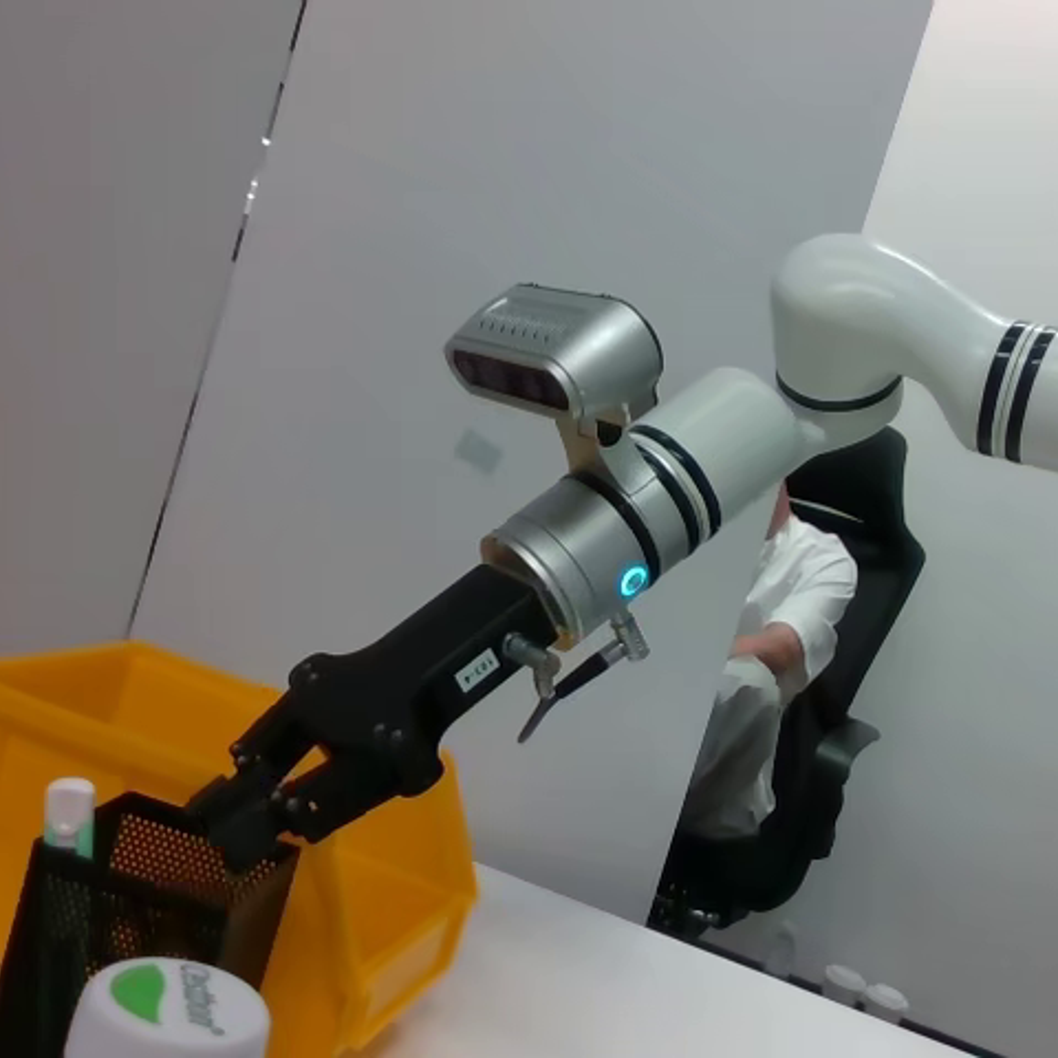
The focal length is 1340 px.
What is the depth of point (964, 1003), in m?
2.789
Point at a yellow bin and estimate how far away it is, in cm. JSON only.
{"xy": [18, 732], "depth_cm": 55.6}
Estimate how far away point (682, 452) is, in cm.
57.8
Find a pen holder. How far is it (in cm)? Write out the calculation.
Position in the image: (155, 893)
Edges: (15, 912), (260, 978)
Size in pixels = √((260 - 15)² + (978 - 912)²) = 254 px
Real size ≈ 9.0 cm
Distance = focal length × real size / size in pixels = 1340 × 9.0 / 254 = 47.5 cm
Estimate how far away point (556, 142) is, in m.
0.887
